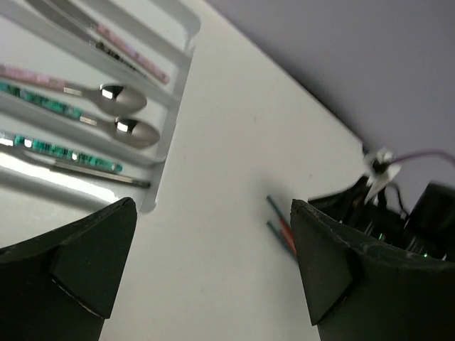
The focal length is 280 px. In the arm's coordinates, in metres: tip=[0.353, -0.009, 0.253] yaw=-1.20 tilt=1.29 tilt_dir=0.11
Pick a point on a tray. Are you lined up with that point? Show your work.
Tray: at (181, 64)
Going straight down, the gripper lands at: (80, 232)
Gap right in the picture ~ 0.103 m
Gap up in the picture ~ 0.269 m
Picture right, in the arm's axes = (cos(yaw), sin(yaw)) = (cos(-1.20), sin(-1.20)) = (0.362, -0.932)
Picture up, in the arm's axes = (-sin(yaw), cos(yaw)) = (0.932, 0.362)
Move = gap right * picture right + gap up * picture up = 0.103 * (0.362, -0.932) + 0.269 * (0.932, 0.362) = (0.288, 0.001) m
Goal = tip + move = (0.353, -0.009) + (0.288, 0.001) = (0.641, -0.008) m
Length of the move = sqrt(0.288**2 + 0.001**2) = 0.288 m
Lined up (within 0.02 m)? 0.288 >= 0.02, so no
